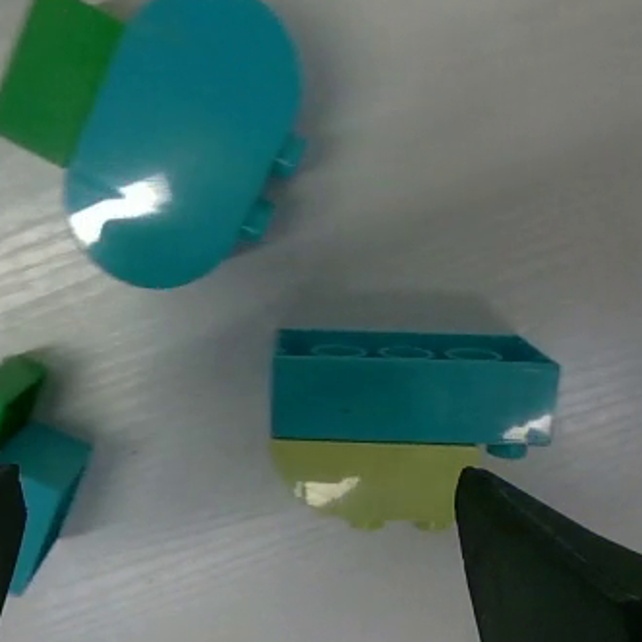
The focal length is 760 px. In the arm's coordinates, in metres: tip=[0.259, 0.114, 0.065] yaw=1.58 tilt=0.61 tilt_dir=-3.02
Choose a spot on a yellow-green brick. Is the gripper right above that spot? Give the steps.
Yellow-green brick: pixel (376, 484)
Spot straight below the gripper: (264, 407)
Offset right in the image ≈ 0.029 m
Offset up in the image ≈ -0.008 m
Image right, in the arm's axes = (cos(yaw), sin(yaw)) = (cos(1.58), sin(1.58)) = (-0.009, 1.000)
Image up, in the arm's axes = (-sin(yaw), cos(yaw)) = (-1.000, -0.009)
Move = offset right * image right + offset up * image up = 0.029 * (-0.009, 1.000) + (-0.008) * (-1.000, -0.009) = (0.008, 0.029) m
New position = tip + move = (0.259, 0.114) + (0.008, 0.029) = (0.267, 0.143) m
Distance to move = sqrt(0.008^2 + 0.029^2) = 0.030 m
Lined up (within 0.02 m)? 0.030 >= 0.02, so no
